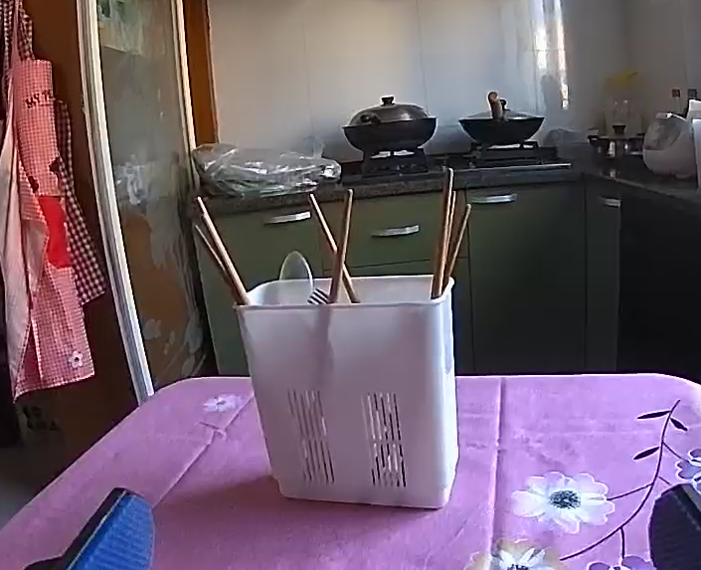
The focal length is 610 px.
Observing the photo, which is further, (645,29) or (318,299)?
(645,29)

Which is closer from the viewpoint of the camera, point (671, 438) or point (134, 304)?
point (671, 438)

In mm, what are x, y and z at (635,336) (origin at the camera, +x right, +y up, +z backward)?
(800, -138, -1586)

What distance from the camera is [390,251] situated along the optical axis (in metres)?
1.944

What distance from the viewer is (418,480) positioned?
1.348 ft

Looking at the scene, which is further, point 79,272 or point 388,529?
point 79,272

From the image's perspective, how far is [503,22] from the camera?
7.414 feet

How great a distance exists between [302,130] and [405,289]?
6.627 ft

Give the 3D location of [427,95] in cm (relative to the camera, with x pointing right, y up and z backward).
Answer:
(29.1, 74.4, -231.4)

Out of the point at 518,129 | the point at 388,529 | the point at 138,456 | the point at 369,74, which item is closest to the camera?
the point at 388,529

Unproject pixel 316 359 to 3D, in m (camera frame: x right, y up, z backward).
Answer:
(-0.022, -0.049, -0.402)

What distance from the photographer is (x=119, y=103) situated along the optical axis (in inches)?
57.62

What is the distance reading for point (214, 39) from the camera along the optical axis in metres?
2.281

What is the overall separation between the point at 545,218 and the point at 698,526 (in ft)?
6.295

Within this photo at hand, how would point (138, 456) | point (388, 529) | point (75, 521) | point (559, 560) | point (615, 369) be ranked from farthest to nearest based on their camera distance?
point (615, 369) > point (138, 456) > point (75, 521) > point (388, 529) > point (559, 560)

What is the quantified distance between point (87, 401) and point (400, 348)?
4.364 ft

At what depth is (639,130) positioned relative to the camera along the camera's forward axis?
2.135 meters

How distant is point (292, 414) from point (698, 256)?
1.120 m

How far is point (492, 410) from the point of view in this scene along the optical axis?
0.554 m

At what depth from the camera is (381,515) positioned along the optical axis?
0.417 meters

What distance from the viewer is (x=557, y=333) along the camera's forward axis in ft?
6.592

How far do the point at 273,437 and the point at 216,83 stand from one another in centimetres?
215.2

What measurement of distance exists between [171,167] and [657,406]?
1.671 m
